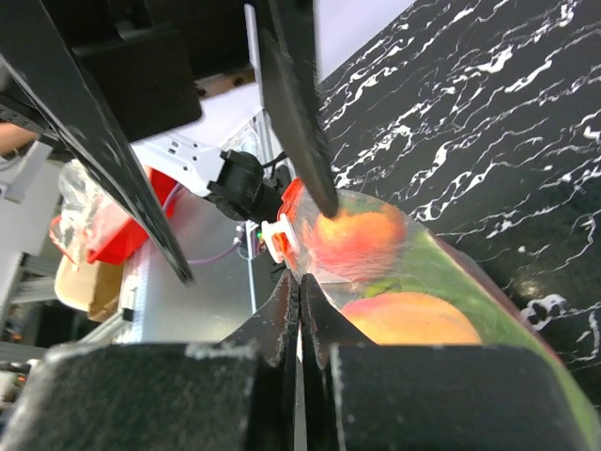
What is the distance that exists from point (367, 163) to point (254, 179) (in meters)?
0.167

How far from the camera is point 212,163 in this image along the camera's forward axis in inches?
19.23

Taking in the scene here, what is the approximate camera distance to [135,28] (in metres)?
0.144

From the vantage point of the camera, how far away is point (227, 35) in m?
0.166

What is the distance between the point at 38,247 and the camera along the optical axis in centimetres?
206.7

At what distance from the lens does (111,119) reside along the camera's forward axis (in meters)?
0.124

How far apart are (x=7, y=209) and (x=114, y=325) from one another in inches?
65.18

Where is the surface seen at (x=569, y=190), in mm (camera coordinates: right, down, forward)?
(256, -38, 350)

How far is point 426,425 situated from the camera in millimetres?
30

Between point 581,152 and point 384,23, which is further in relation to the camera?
point 384,23

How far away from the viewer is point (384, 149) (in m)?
0.528

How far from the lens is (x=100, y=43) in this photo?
13.8cm

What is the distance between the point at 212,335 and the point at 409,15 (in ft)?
2.066

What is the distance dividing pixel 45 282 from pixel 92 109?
250.1 centimetres

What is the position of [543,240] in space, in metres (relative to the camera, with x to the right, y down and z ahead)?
(0.229, 0.010, 0.349)

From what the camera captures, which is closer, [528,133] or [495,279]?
[495,279]

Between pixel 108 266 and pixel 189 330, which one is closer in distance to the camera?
pixel 189 330
